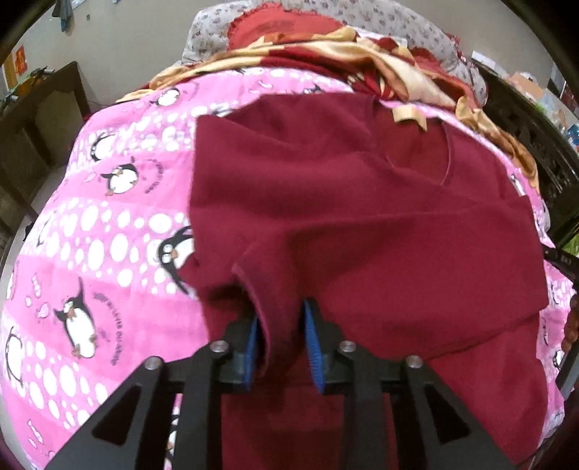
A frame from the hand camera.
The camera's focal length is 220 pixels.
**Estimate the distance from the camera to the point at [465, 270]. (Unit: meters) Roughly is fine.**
0.14 m

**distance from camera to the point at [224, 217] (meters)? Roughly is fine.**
0.15 m

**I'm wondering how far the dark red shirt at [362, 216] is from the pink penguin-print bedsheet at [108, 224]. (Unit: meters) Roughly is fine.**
0.20 m

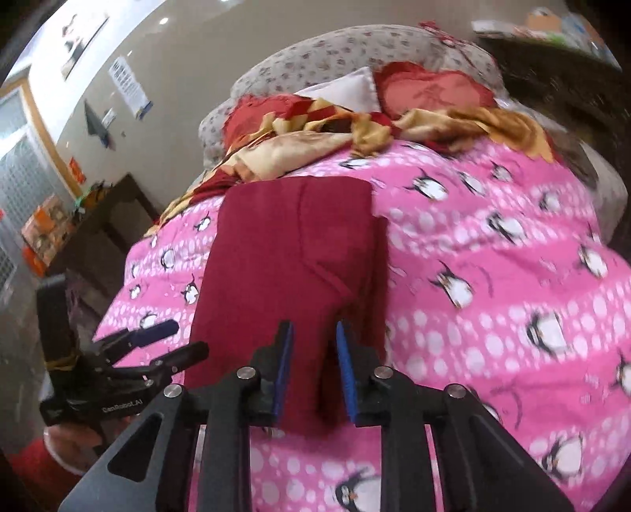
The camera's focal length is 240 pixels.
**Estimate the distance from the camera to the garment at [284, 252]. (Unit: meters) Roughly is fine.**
0.22 m

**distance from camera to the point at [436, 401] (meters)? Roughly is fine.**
0.07 m

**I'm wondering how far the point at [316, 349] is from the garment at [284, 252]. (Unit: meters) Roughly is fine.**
0.09 m

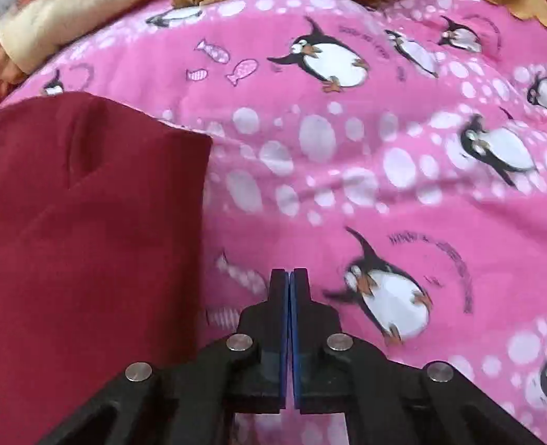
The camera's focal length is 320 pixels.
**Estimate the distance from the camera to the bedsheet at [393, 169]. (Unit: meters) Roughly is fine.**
0.15 m

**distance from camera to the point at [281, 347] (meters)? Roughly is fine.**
0.08 m

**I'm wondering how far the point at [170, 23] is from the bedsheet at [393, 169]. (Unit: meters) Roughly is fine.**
0.18 m

